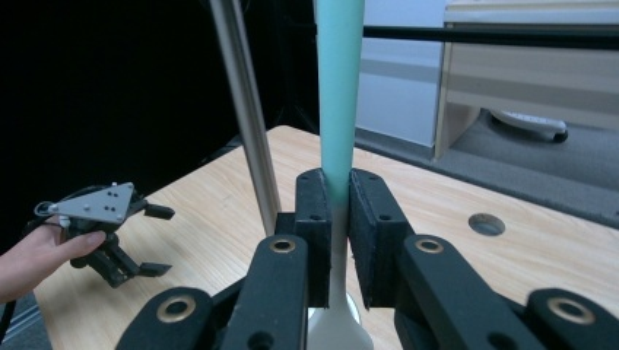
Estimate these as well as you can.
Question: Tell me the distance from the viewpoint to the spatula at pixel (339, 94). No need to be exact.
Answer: approx. 8 centimeters

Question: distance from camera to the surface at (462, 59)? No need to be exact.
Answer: approx. 139 centimeters

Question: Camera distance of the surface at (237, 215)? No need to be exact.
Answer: approx. 56 centimeters

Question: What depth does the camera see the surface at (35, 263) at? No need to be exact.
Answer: approx. 36 centimeters

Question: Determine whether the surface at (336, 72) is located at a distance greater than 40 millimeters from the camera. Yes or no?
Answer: yes

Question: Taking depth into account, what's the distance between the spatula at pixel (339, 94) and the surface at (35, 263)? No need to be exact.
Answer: approx. 44 centimeters

